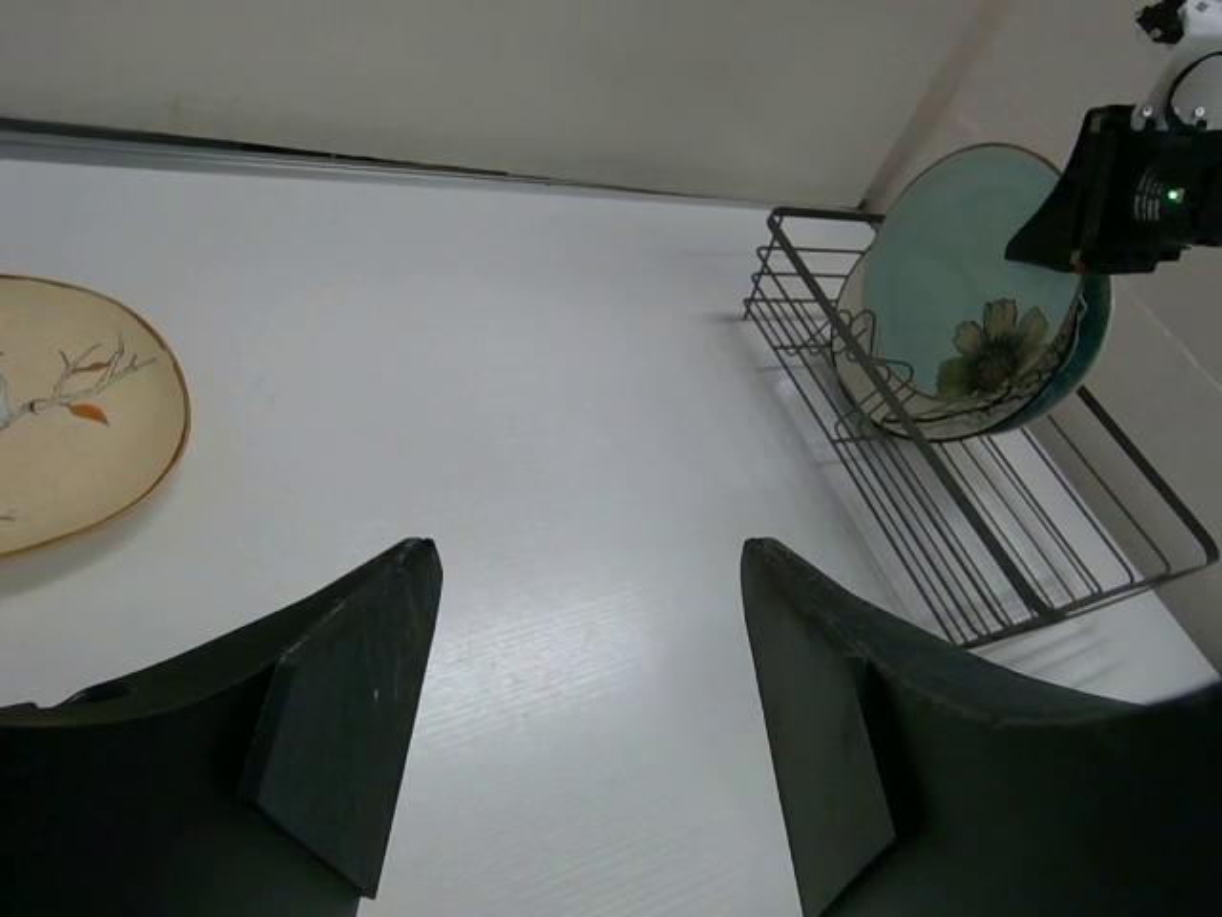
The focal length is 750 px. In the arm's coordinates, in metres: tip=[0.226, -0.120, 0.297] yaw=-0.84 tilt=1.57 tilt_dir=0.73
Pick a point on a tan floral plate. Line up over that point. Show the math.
Tan floral plate: pixel (67, 409)
Going straight down, the gripper lands at: (398, 853)
Offset right in the image ≈ -0.223 m
Offset up in the image ≈ 0.208 m
Image right, in the arm's axes = (cos(yaw), sin(yaw)) = (cos(-0.84), sin(-0.84)) = (0.667, -0.745)
Image up, in the arm's axes = (-sin(yaw), cos(yaw)) = (0.745, 0.667)
Move = offset right · image right + offset up · image up = -0.223 · (0.667, -0.745) + 0.208 · (0.745, 0.667) = (0.006, 0.305) m
Goal = tip + move = (0.226, -0.120) + (0.006, 0.305) = (0.232, 0.185) m
Distance to move = √(0.006² + 0.305²) = 0.305 m
Lined up already (within 0.02 m)? 0.305 ≥ 0.02, so no
